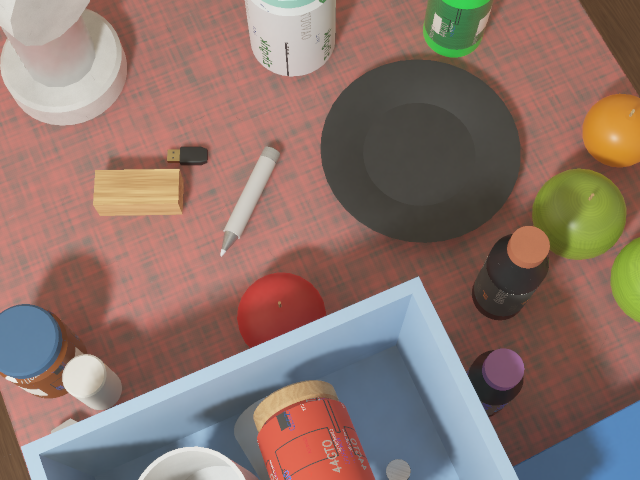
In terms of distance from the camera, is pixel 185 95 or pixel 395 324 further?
pixel 185 95

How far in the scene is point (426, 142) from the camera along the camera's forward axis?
907 mm

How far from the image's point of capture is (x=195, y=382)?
66.7 cm

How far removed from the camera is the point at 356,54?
0.943 meters

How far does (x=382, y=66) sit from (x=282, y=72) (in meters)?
0.096

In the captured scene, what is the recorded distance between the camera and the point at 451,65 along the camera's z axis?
0.920 m

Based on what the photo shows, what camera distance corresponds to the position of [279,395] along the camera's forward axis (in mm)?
695

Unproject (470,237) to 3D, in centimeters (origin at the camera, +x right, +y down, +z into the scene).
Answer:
(13.8, -0.2, 88.0)

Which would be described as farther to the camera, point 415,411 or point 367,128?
point 367,128

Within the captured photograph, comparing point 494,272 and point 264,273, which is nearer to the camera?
point 494,272

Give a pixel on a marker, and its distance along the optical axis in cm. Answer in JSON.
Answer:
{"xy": [249, 197], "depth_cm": 87.7}

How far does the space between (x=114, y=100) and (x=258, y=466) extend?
384 mm

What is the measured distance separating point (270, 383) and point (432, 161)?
10.76 inches

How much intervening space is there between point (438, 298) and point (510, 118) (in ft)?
0.610

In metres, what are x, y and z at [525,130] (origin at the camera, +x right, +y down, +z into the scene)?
(0.196, -0.104, 0.915)

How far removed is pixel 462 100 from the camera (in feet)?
3.000

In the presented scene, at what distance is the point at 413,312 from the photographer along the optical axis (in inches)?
27.97

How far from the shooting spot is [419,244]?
2.882 ft
